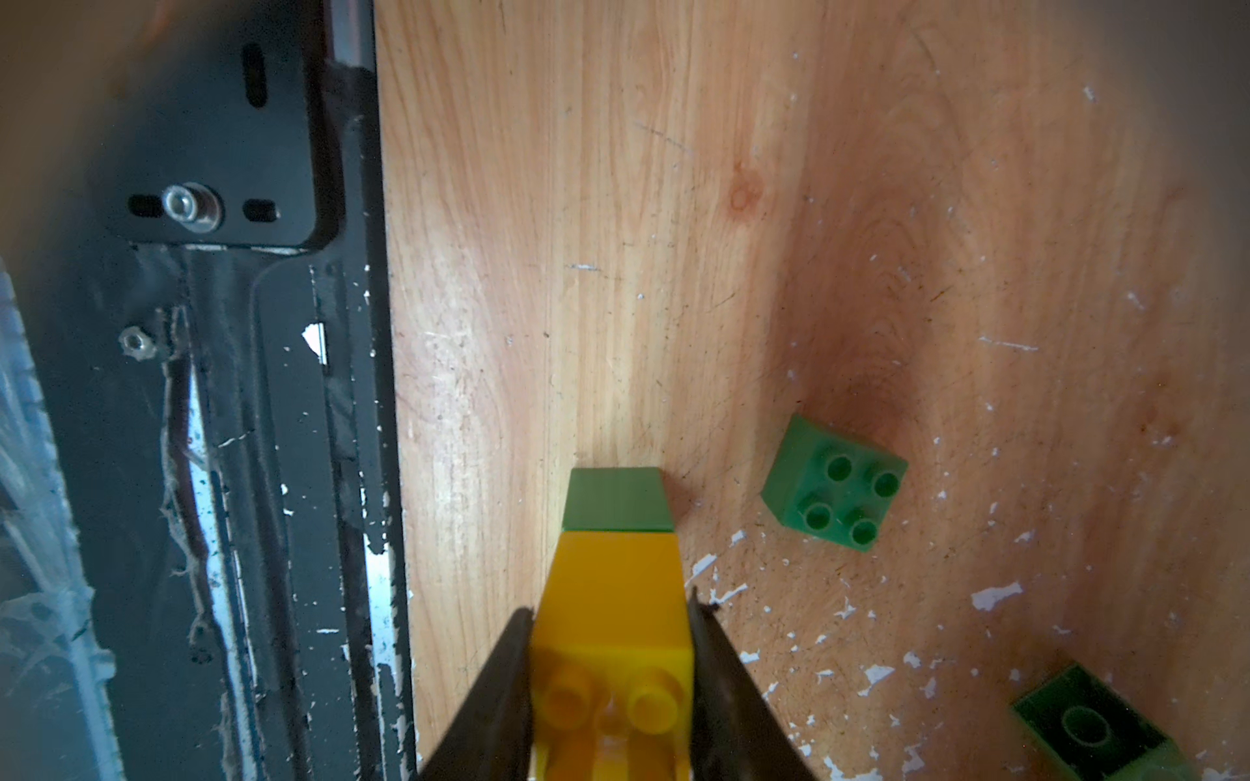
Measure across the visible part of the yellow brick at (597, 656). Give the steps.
Real span: about 2.9 cm
Opposite edges: (530, 656), (693, 656)
Span in the image = 693 - 530 = 163 px
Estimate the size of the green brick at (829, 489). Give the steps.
Real span: about 3.1 cm
Opposite edges: (811, 534), (851, 438)
Span in the image = sqrt((851 - 811)^2 + (534 - 438)^2) = 104 px
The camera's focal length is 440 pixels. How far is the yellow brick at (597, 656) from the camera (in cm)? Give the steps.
Depth = focal length * real span / span in the image = 440 * 2.9 / 163 = 7.8 cm
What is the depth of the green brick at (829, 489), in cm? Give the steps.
Depth = focal length * real span / span in the image = 440 * 3.1 / 104 = 13.1 cm
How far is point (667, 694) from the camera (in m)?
0.073
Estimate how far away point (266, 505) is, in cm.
15.8
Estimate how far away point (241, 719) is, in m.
0.176
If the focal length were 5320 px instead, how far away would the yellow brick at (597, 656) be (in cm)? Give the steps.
Depth = focal length * real span / span in the image = 5320 * 2.9 / 163 = 94.7 cm
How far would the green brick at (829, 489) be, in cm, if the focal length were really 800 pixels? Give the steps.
Depth = focal length * real span / span in the image = 800 * 3.1 / 104 = 23.8 cm
